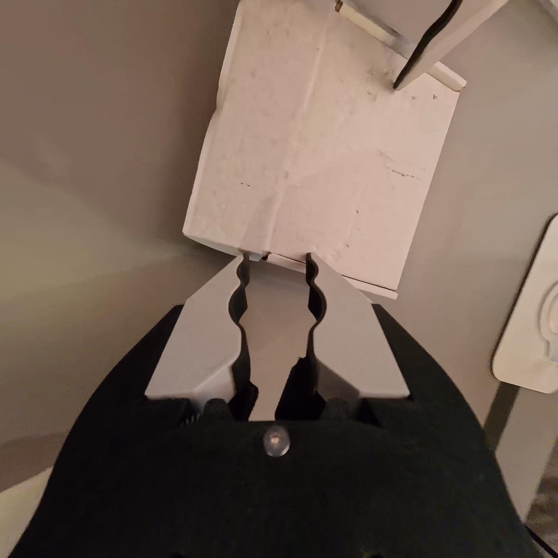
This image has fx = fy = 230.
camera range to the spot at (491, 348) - 294 millimeters
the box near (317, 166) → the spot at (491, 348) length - 326 millimeters
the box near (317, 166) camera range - 145 millimeters
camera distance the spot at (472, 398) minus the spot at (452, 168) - 63 millimeters
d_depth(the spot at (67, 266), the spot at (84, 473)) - 112 millimeters
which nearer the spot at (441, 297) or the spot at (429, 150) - the spot at (429, 150)
